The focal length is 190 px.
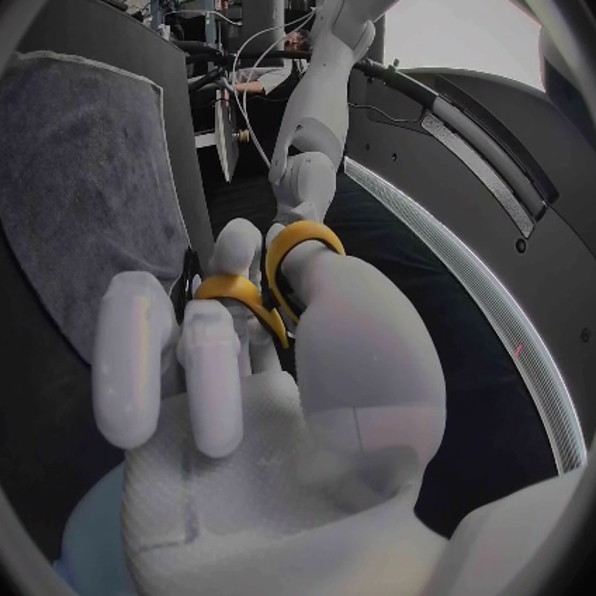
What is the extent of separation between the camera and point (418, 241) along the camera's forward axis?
1626 millimetres

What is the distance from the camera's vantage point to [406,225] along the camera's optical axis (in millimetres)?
1728

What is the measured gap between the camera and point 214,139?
1032 mm

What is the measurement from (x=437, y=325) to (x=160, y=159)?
1.426 meters

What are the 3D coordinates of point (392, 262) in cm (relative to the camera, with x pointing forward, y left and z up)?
(138.8, -75.1, 21.6)

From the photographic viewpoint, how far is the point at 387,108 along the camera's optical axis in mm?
1517

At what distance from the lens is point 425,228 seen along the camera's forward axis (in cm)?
151.1

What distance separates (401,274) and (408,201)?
2.591 ft

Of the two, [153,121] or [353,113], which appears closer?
[153,121]

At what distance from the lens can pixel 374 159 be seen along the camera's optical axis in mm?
1992

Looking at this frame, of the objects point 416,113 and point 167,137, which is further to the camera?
point 416,113

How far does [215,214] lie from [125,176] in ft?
5.528

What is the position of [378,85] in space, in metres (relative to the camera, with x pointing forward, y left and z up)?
(1.478, -0.950, 1.871)

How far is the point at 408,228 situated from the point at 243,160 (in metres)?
2.165

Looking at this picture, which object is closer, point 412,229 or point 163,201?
point 163,201

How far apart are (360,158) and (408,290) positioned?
1.820 m

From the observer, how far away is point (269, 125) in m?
2.104

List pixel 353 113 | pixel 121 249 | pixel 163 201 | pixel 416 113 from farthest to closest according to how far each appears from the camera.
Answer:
pixel 353 113 → pixel 416 113 → pixel 163 201 → pixel 121 249

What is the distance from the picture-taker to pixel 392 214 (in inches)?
75.37

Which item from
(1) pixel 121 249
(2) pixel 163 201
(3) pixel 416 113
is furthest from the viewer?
(3) pixel 416 113

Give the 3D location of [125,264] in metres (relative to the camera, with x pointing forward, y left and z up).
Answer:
(0.169, 0.207, 0.029)

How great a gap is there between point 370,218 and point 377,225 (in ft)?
0.375

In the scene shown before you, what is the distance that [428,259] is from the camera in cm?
145.8
